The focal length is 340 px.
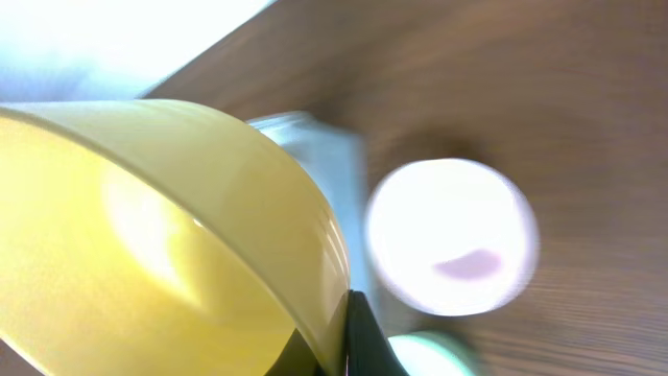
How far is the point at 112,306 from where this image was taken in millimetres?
122

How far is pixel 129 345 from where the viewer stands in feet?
0.400

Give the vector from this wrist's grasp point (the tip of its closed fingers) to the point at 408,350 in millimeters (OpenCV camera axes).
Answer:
(70, 111, 206)

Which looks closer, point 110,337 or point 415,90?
point 110,337

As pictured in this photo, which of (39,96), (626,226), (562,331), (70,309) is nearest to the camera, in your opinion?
(70,309)

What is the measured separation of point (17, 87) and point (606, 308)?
0.847m

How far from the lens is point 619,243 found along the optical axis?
0.720ft

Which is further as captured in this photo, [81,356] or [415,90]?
[415,90]

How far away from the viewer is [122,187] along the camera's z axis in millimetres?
118

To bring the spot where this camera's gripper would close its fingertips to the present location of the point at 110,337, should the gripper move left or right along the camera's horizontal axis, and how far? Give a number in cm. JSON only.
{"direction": "left", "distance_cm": 7.9}

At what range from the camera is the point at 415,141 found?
309 millimetres

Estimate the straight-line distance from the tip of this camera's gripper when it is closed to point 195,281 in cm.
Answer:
6.6

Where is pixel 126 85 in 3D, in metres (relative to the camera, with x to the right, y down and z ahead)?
(-0.382, -0.190, 0.628)

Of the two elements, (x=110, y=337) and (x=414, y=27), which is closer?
(x=110, y=337)

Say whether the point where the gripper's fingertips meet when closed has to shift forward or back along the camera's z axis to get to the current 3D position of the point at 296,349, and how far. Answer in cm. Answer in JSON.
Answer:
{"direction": "back", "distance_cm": 3.2}

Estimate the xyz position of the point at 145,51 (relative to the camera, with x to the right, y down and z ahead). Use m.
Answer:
(-0.286, -0.208, 0.518)

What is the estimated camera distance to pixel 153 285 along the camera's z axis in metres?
0.131

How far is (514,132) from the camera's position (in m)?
0.256

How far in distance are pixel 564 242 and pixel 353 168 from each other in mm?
194

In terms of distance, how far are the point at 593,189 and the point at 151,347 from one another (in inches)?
10.65

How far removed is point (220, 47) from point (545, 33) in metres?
0.431

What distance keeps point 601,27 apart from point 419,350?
278 millimetres

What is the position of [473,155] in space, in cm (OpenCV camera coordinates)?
(11.7, -2.6, 27.7)

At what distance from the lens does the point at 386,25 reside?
0.321m

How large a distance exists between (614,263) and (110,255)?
11.31 inches

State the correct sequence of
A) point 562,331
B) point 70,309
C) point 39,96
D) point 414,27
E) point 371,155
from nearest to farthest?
point 70,309 → point 562,331 → point 414,27 → point 371,155 → point 39,96

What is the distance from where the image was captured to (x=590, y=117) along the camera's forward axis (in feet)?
0.738
